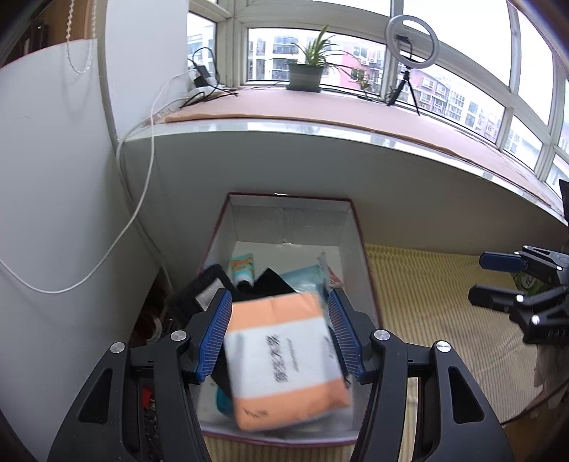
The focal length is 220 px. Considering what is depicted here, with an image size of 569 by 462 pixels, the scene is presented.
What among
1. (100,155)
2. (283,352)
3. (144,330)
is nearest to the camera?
(283,352)

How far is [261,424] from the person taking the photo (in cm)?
11.2

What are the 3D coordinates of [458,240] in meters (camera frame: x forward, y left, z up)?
(0.345, -0.369, -0.007)

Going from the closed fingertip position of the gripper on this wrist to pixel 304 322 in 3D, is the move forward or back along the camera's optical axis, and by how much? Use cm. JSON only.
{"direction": "forward", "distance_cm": 3.6}

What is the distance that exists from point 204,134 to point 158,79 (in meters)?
0.239

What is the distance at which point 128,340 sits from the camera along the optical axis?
329mm

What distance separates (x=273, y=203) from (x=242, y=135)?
0.110 metres

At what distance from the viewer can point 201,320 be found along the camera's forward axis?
86 mm

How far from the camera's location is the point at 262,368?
13.8cm

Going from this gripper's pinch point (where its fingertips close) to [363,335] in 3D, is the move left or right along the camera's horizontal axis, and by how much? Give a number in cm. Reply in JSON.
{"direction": "right", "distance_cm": 3.3}

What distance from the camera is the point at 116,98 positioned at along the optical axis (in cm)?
22.2

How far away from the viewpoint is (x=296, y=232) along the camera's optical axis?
0.363 meters

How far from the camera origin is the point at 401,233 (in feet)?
1.154

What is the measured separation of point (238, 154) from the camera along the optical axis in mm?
282

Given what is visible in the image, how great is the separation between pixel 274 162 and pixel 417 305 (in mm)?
312

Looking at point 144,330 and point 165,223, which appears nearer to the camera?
point 165,223

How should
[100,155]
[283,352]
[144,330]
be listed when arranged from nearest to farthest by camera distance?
[283,352], [100,155], [144,330]

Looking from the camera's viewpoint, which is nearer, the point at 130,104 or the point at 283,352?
the point at 283,352

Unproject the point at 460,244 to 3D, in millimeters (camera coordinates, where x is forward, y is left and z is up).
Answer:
(352, -384, -15)

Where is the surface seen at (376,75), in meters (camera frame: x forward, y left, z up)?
(0.699, -0.421, 0.707)

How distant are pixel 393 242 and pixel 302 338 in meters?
0.294

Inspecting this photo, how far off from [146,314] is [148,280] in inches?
5.30

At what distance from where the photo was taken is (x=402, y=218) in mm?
330

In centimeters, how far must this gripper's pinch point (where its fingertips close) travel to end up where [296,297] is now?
5.6

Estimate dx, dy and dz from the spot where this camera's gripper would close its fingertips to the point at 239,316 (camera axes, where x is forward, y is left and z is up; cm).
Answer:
(3.4, 3.2, -2.8)

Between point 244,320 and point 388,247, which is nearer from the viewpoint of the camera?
point 244,320

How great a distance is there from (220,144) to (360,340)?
0.282 m
